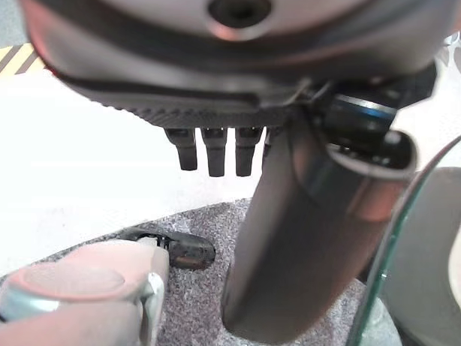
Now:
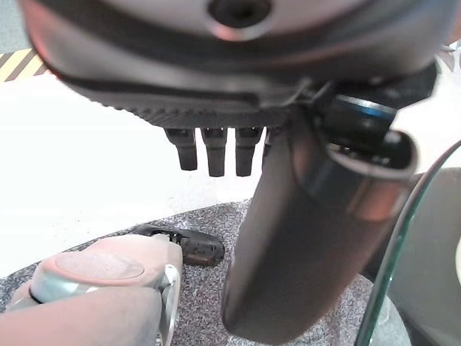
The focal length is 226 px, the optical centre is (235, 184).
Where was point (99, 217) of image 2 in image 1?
[84, 220]
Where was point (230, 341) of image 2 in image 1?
[221, 344]
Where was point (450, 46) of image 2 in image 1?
[446, 40]
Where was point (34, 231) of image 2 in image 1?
[16, 236]
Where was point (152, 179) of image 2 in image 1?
[140, 180]
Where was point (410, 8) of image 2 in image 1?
on the gripper
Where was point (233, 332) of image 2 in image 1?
on the gripper
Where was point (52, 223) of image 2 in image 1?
[34, 227]
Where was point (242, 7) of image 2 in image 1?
on the gripper
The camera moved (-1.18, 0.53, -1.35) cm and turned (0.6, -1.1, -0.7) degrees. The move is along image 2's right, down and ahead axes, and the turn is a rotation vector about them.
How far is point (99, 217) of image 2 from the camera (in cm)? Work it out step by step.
Same point in image 1: (84, 220)
Lens distortion: small
Without the rotation = (84, 220) rotated by (-0.6, 1.1, 0.7) degrees = (90, 220)
Shift in x = 90 - 99 = -9 px, too small to triangulate
Depth ≈ 48.2 cm
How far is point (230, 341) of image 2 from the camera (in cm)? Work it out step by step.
Same point in image 1: (221, 344)
Lens distortion: small
Without the rotation = (221, 344) rotated by (-0.6, 1.1, 0.7) degrees = (223, 347)
Shift in x = 223 - 230 = -7 px, too small to triangulate
Depth ≈ 45.9 cm
